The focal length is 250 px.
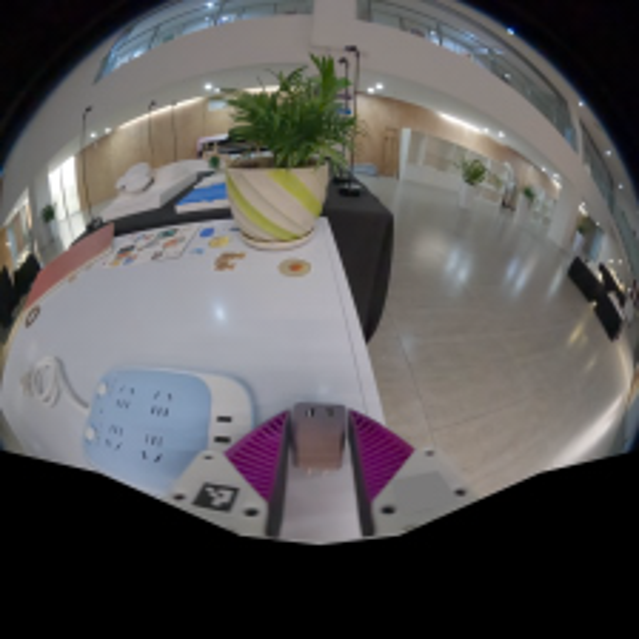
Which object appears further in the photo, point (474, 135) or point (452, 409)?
point (474, 135)

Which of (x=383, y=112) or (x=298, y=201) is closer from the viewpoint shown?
(x=298, y=201)

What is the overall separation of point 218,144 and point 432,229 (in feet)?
10.851

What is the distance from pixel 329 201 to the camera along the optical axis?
703mm

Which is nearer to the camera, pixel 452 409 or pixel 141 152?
pixel 452 409

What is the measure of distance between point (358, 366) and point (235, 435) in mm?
145

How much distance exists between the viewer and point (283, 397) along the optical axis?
0.228 meters

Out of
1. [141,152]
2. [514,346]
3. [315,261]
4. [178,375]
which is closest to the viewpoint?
[178,375]

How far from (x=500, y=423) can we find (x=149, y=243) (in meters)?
1.674

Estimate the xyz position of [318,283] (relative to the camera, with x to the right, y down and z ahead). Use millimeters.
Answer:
(-2, -51, 365)

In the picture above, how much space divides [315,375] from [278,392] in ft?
0.139

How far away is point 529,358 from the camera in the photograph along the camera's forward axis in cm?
135.7

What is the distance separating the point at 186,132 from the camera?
3.621 meters

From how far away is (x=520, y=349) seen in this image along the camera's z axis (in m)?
1.420

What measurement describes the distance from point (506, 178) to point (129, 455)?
7.828 meters

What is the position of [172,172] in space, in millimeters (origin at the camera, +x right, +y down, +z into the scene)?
(-652, -646, 814)

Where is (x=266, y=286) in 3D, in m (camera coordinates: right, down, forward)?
(-0.076, -0.046, 0.352)

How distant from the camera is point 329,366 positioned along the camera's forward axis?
260mm

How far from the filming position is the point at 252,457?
0.098 metres

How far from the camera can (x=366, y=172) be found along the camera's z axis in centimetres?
486.1

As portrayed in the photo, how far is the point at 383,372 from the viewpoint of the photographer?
126.4cm

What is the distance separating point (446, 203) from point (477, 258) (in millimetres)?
2339

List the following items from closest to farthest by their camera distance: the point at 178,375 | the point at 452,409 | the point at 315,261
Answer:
the point at 178,375, the point at 315,261, the point at 452,409
